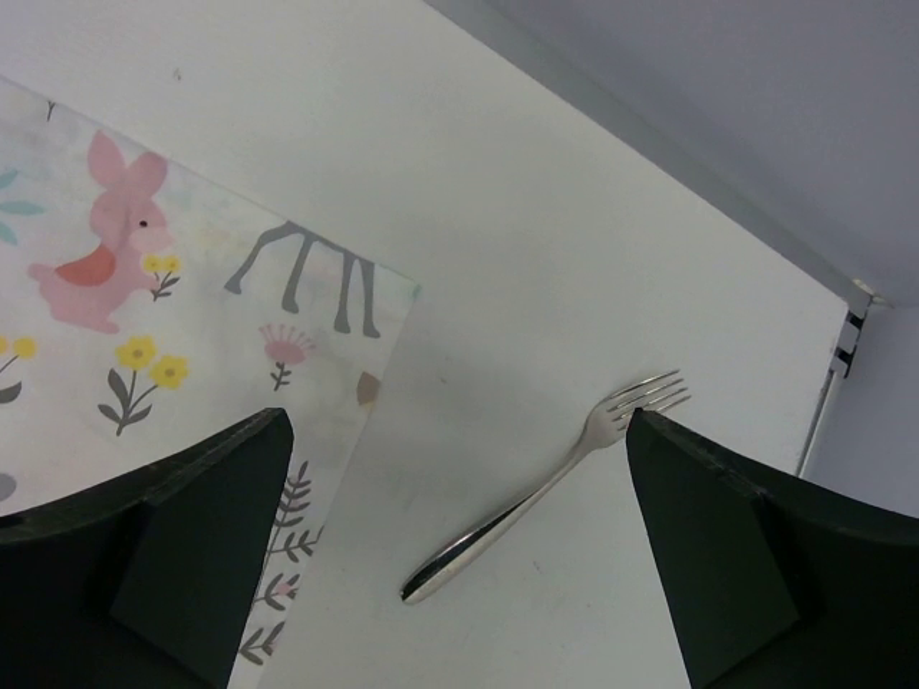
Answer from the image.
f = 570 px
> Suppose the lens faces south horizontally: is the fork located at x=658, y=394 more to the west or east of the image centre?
west
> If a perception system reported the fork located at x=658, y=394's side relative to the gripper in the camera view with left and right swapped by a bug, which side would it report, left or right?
left
